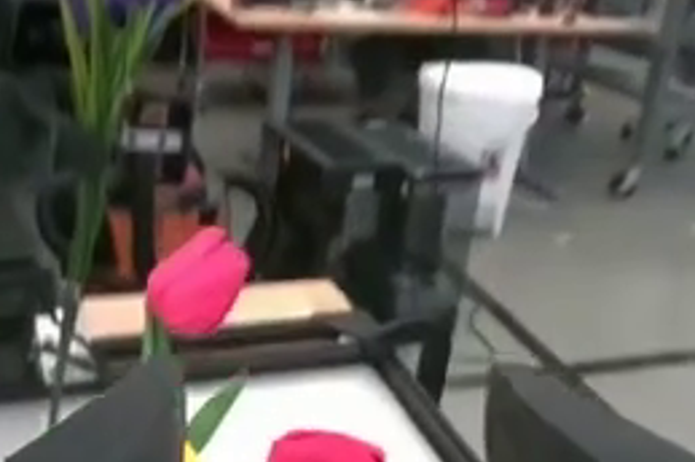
For the pink tulip at pixel (197, 278) to be deleted by the crop, which half of the frame should be trimmed off, right or left?
left
If the robot shifts sideways to the camera's right, does it go toward or away from the pink tulip at pixel (197, 278)?
away from
